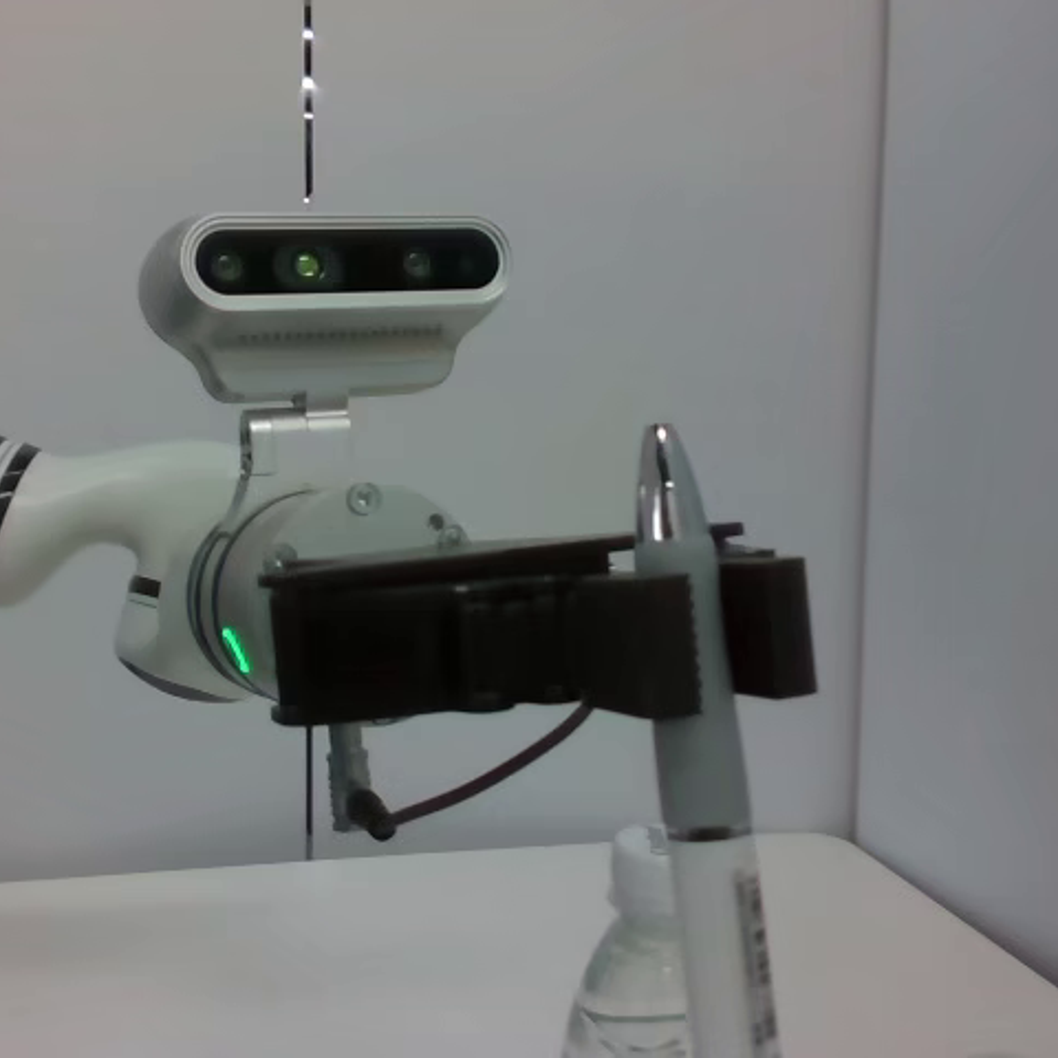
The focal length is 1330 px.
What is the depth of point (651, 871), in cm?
38.5
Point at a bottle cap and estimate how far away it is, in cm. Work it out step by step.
Location: (640, 887)
Edges: (642, 827), (642, 913)
Size in the image = 913 - 827 = 86 px
Real size ≈ 2.4 cm
Depth = focal length × real size / size in the image = 1330 × 2.4 / 86 = 37.1 cm
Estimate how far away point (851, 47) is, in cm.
85.0
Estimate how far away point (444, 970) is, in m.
0.700
